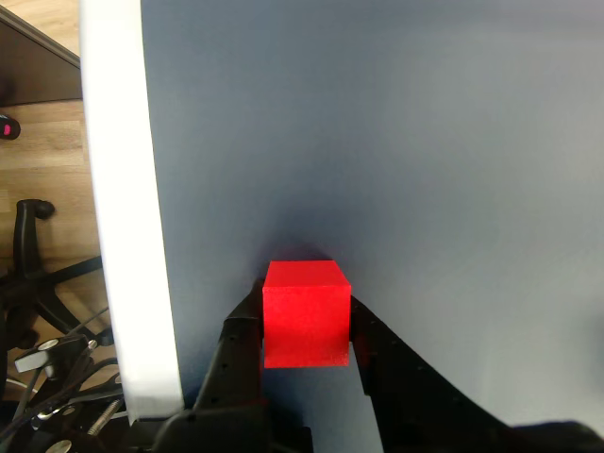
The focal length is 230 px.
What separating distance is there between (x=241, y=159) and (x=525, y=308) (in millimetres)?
216

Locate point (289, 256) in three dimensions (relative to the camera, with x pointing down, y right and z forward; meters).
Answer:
(0.020, -0.004, 0.154)

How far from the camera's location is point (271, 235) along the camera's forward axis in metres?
0.152

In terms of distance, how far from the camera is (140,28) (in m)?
0.140

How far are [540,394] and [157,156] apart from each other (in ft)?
1.028

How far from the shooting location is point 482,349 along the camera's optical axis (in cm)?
16.0

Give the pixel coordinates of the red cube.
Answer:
(306, 311)

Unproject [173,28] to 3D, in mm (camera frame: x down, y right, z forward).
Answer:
(-121, -75, 140)

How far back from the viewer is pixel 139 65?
0.142 metres

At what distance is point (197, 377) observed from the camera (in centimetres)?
16.1

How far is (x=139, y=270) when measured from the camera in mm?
155

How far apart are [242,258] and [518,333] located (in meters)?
0.197

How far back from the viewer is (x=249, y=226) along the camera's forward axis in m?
0.152

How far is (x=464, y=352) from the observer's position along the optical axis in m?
0.160

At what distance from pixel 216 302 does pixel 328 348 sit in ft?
0.276
